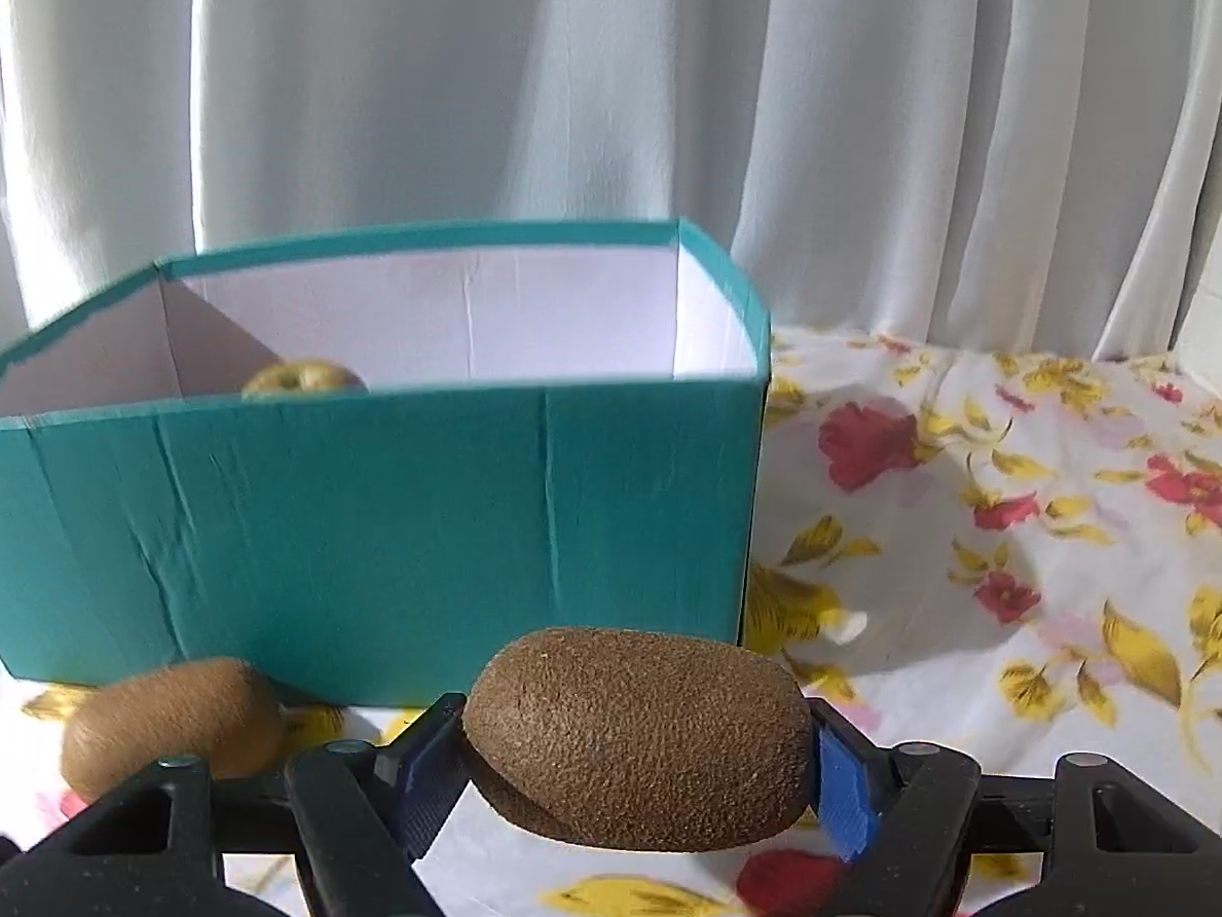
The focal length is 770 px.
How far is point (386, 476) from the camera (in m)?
0.181
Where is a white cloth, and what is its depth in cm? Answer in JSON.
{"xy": [919, 73], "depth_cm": 38.5}
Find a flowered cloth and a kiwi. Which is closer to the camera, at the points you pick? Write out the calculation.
Flowered cloth: at (1022, 560), depth: about 29.4 cm
Kiwi: at (605, 736), depth: about 11.3 cm
Compare the depths: 11.3 < 29.4
Answer: kiwi
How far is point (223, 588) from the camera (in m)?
0.198
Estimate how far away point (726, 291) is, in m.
0.270
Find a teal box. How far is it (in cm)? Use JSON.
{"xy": [543, 453], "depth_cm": 18.0}
